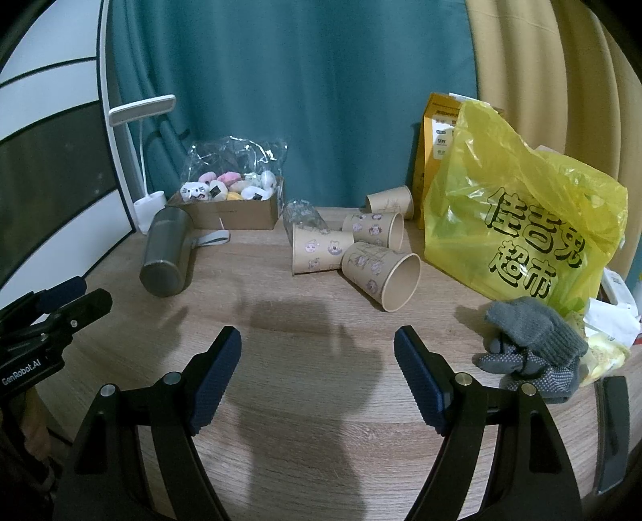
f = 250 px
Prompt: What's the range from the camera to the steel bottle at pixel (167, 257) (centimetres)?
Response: 29.5

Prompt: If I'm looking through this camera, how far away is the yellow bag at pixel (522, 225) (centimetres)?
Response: 24.5

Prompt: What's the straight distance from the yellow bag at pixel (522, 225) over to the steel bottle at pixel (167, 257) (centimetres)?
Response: 48.4

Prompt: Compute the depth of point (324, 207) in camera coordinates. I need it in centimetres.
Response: 54.7

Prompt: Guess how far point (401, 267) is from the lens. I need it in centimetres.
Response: 29.0

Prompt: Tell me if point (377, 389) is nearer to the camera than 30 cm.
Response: yes

